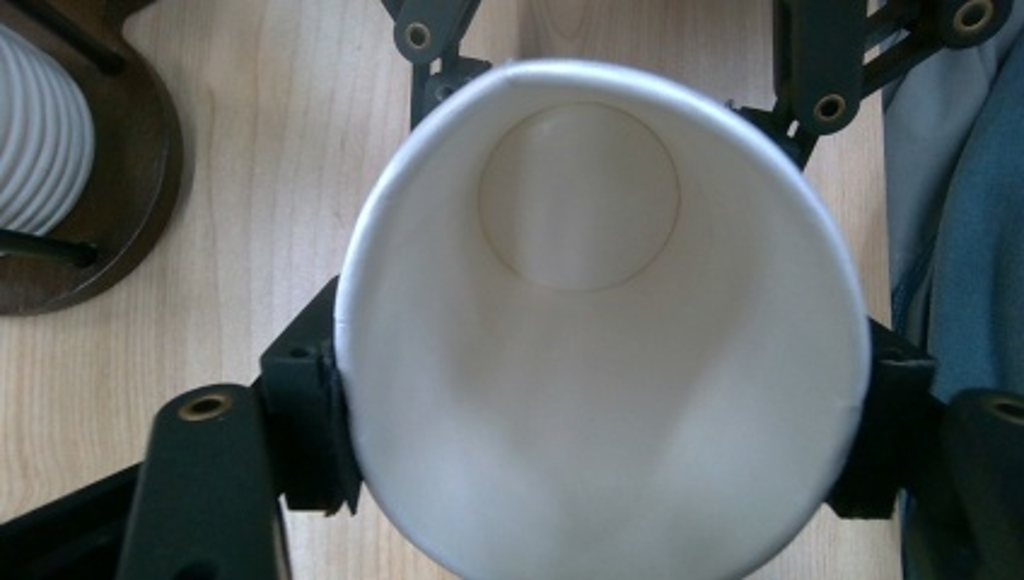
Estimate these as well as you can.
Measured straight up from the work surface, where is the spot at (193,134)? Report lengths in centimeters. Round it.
~0 centimeters

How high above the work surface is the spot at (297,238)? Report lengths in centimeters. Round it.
~0 centimeters

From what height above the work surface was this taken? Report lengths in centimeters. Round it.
~19 centimeters

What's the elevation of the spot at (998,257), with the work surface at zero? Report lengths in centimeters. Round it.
~3 centimeters

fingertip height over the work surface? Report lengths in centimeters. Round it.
~7 centimeters

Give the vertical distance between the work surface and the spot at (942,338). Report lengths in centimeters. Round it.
~2 centimeters

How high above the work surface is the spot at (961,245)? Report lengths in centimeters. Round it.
~3 centimeters

